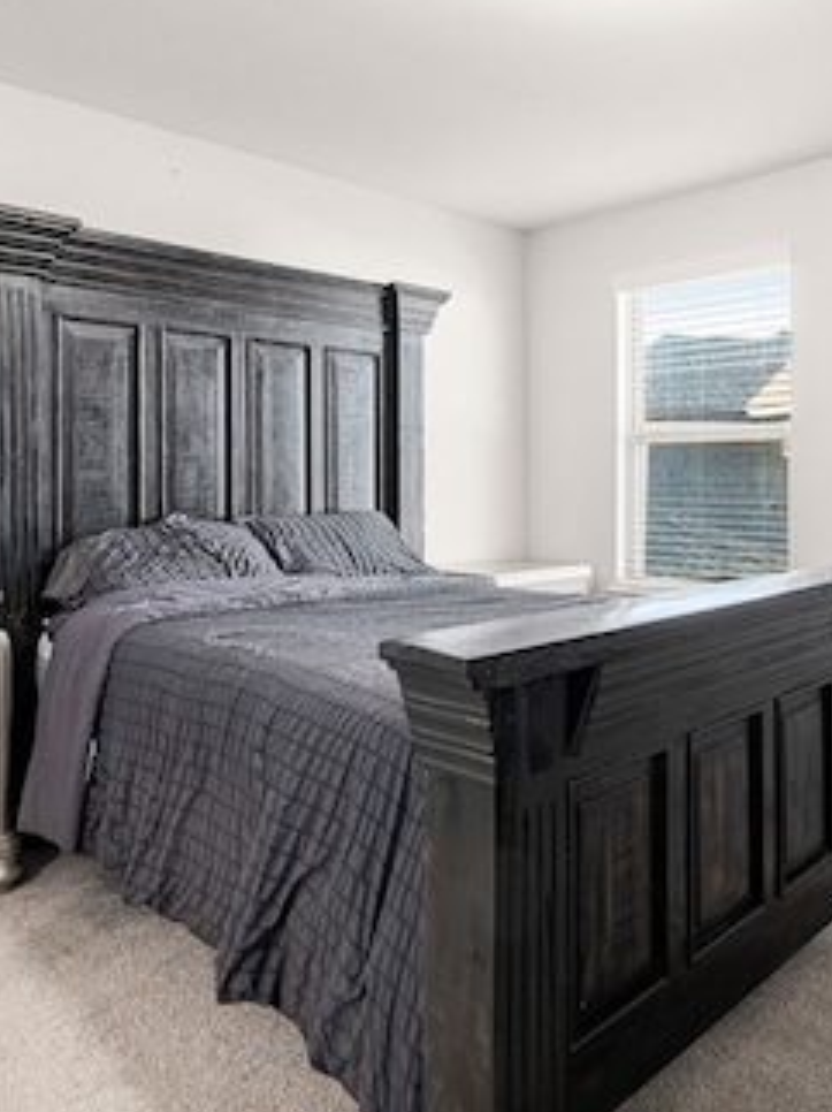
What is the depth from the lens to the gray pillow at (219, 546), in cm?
306.9
